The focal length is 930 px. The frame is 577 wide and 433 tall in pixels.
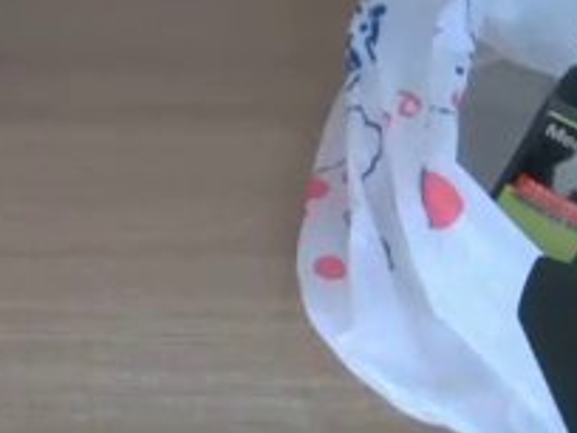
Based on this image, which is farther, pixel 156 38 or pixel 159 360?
pixel 156 38

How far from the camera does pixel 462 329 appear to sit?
0.434 m

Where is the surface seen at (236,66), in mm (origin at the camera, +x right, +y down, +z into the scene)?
(-34, -91, 604)

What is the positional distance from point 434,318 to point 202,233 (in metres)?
0.135

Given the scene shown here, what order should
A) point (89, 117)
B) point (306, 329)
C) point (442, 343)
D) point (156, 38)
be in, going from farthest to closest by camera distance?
1. point (156, 38)
2. point (89, 117)
3. point (306, 329)
4. point (442, 343)

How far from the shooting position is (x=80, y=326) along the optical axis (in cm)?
45.5

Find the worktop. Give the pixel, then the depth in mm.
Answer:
[12, 321], 449 mm

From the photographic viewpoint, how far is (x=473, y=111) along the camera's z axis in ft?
2.000

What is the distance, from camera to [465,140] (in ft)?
1.943

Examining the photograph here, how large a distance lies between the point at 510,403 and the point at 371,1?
225 mm

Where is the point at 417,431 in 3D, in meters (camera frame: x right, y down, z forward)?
(0.059, 0.102, 0.456)

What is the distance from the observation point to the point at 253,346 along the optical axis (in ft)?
1.537

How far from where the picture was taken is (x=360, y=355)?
17.01 inches

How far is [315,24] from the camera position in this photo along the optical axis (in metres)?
0.644

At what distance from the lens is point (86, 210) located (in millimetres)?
505

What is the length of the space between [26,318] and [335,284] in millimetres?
151

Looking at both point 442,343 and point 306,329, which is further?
point 306,329

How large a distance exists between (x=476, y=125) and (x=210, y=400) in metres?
0.254
